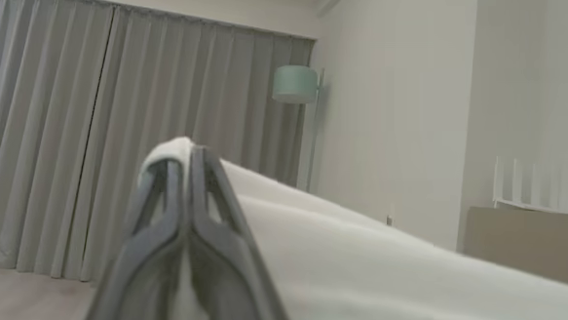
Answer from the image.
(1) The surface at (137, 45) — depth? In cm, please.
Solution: About 338.5 centimeters
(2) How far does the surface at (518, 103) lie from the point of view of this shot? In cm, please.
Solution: About 188.3 centimeters
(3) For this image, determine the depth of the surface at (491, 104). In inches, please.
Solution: About 73.1 inches
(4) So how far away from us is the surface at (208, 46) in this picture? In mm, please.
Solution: About 3556 millimeters
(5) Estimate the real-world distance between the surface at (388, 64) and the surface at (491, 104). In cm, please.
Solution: About 75.2 centimeters
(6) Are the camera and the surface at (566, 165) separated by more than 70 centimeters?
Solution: Yes
